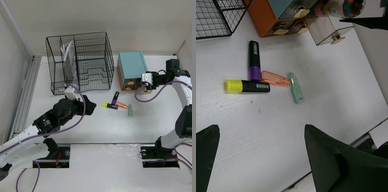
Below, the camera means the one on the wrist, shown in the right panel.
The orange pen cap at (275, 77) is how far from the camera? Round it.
17 inches

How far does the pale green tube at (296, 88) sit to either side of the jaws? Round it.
right: 3 inches

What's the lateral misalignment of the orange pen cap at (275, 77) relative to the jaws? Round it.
right: 1 inch

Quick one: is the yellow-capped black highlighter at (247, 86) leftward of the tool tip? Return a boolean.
true

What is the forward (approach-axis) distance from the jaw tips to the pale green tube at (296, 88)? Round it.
10 inches

